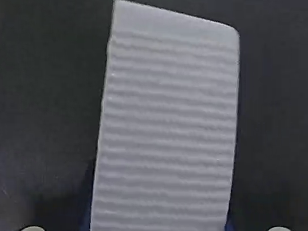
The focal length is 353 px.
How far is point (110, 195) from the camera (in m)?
0.085
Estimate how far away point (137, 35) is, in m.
0.095
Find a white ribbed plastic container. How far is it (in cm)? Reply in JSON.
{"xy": [167, 130], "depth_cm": 9.1}
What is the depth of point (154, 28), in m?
0.096
